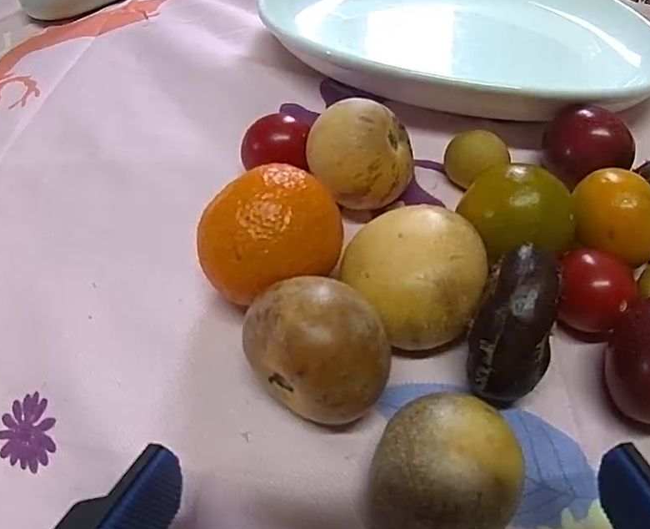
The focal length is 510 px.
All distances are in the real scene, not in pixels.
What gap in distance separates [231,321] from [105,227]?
0.076m

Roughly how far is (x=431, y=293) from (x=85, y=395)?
0.369 feet

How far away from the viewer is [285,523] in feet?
0.400

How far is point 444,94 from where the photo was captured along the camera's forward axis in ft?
0.669

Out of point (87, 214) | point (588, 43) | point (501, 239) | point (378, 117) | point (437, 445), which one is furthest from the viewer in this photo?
point (588, 43)

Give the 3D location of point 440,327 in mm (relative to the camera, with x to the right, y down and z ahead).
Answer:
(33, 18, 142)

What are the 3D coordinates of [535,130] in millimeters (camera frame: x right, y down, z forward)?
(100, -66, 228)

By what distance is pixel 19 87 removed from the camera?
289 millimetres

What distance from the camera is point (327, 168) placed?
0.590 ft

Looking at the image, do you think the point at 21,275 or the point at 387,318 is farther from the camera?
the point at 21,275

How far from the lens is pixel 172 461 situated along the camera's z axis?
0.106m

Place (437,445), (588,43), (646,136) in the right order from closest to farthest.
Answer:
(437,445)
(646,136)
(588,43)

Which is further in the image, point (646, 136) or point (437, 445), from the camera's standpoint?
point (646, 136)

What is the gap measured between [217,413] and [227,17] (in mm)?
286

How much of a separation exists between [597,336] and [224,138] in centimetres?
17.9

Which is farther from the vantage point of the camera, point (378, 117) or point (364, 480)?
point (378, 117)

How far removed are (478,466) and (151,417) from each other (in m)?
0.096

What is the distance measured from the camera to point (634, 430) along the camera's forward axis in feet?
0.430

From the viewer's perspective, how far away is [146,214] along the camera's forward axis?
20.1 centimetres

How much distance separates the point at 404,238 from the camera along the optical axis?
0.148m

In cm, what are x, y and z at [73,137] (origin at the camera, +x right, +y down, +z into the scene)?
(-13.3, -6.8, 24.2)

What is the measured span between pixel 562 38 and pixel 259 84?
0.208m

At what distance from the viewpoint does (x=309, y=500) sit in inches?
4.98
